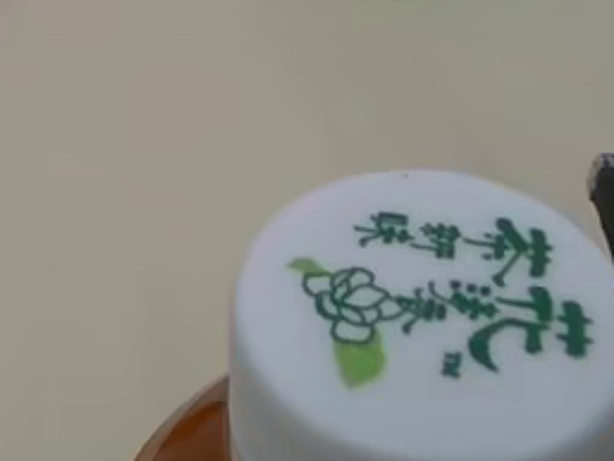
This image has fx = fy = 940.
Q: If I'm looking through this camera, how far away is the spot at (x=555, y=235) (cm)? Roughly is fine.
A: about 8 centimetres
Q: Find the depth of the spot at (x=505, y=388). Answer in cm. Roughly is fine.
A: about 7 centimetres
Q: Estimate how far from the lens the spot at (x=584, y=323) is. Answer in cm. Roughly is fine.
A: about 8 centimetres
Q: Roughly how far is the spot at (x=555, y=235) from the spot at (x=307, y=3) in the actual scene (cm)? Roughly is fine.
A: about 32 centimetres
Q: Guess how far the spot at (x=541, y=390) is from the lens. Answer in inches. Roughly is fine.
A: about 3 inches
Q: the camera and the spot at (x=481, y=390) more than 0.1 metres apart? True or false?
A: false
